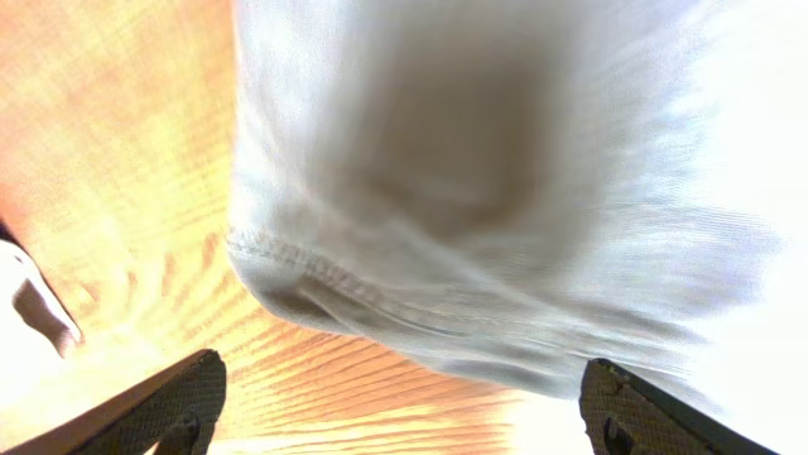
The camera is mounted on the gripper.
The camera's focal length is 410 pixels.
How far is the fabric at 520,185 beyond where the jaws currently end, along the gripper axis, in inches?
3 inches in the pointing direction.
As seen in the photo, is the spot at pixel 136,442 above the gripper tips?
No.
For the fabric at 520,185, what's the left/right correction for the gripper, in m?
Best guess: 0.04 metres right.
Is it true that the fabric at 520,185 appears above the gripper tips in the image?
Yes.
